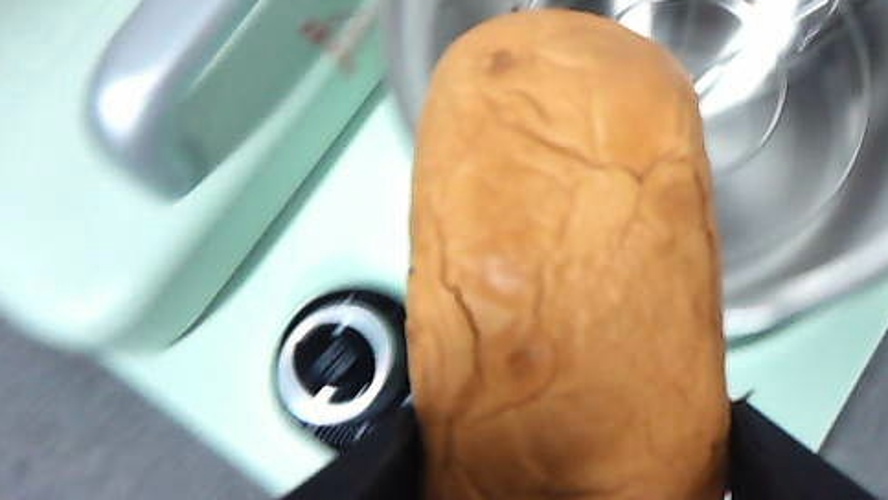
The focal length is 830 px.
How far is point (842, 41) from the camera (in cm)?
24.2
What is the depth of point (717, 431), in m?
0.110
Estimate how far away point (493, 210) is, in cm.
10.9
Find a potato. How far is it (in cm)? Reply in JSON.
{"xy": [572, 300], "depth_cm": 10.5}
